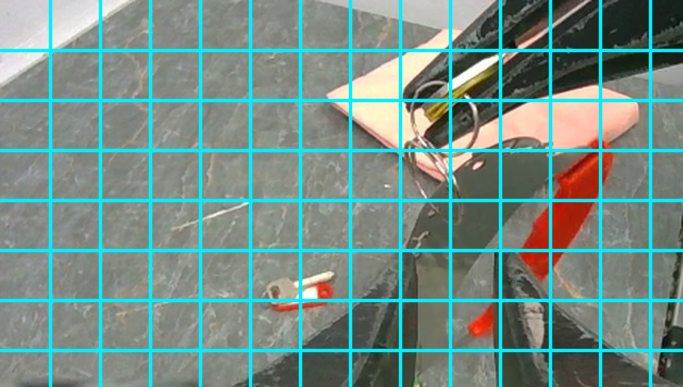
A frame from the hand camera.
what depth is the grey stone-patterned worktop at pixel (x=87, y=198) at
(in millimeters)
around 623 mm
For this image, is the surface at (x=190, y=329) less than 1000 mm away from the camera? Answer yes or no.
yes
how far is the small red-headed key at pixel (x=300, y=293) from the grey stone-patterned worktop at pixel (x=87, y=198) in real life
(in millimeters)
around 227 mm
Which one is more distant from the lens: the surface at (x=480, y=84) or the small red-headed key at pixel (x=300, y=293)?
the small red-headed key at pixel (x=300, y=293)
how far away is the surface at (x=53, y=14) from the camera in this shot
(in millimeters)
around 817 mm
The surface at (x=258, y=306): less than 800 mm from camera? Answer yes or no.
yes
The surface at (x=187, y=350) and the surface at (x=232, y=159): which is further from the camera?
the surface at (x=232, y=159)
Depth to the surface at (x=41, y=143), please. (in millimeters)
around 683 mm
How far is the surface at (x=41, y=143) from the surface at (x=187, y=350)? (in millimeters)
around 301 mm
